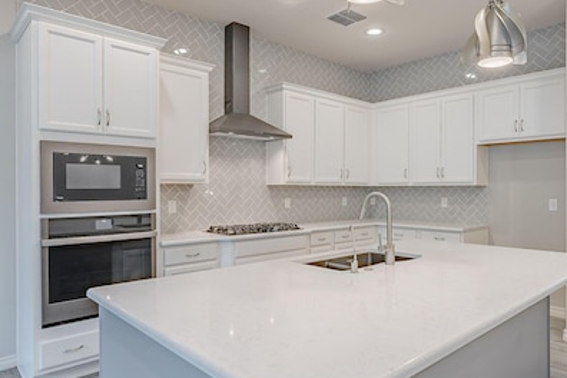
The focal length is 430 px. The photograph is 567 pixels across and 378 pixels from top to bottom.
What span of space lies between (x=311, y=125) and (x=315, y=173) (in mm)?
551

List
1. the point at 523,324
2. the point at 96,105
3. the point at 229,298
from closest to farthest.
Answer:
the point at 229,298 < the point at 523,324 < the point at 96,105

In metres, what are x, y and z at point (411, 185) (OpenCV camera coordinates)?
(1.57, -0.04, 5.08)

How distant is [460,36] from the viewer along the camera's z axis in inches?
174

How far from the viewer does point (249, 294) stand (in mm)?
1645

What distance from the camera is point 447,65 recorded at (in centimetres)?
499

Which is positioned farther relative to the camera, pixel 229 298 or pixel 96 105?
pixel 96 105

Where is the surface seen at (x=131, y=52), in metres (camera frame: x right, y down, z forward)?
(-1.10, -0.99, 3.17)

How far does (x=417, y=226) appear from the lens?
15.2 ft

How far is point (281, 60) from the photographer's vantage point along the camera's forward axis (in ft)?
15.9

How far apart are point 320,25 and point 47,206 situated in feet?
9.53

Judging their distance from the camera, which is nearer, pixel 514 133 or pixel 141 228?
pixel 141 228

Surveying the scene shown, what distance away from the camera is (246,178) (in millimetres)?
4541

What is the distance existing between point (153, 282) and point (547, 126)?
150 inches

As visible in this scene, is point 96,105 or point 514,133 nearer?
point 96,105

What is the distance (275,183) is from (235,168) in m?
0.50

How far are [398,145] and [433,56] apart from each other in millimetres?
1183

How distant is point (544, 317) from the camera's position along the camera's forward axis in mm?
2561

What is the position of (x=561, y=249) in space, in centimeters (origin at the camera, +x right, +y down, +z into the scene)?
(282, 61, 413)

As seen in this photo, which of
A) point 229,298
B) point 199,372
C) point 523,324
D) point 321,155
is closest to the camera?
point 199,372

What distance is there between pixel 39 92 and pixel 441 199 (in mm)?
4238

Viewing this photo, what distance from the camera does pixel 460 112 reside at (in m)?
4.56

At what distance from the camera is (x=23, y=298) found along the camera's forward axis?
3004 mm
